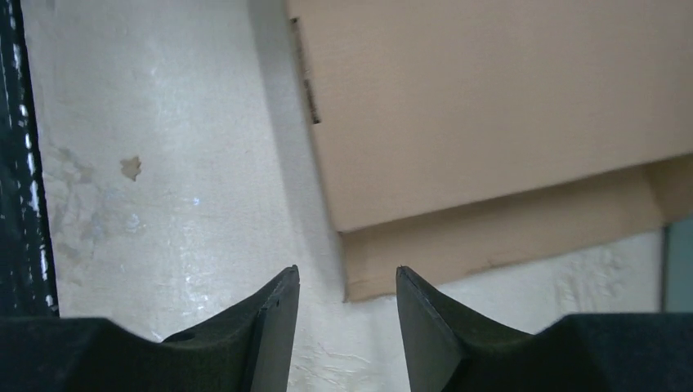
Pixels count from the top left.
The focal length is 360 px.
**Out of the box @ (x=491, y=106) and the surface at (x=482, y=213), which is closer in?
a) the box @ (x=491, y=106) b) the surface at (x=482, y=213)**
a

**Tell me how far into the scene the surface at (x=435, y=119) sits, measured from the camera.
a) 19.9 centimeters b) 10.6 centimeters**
a

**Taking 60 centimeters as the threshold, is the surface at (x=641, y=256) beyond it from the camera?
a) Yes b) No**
b

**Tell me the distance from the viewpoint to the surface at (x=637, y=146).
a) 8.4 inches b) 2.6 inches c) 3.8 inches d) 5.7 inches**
a

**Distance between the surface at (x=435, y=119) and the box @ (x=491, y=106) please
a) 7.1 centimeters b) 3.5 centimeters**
b

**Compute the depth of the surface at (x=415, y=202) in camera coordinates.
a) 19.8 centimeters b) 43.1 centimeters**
a

